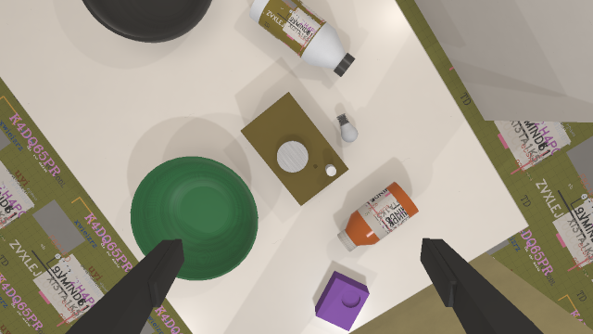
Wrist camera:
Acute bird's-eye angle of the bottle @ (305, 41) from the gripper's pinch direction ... 38°
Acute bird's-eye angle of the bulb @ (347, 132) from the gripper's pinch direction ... 65°
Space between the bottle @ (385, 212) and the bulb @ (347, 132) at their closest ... 7.9 centimeters
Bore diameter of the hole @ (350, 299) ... 2.7 centimeters
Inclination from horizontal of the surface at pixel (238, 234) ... 47°
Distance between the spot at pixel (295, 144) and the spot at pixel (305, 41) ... 12.8 centimeters
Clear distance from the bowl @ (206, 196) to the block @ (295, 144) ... 3.7 centimeters
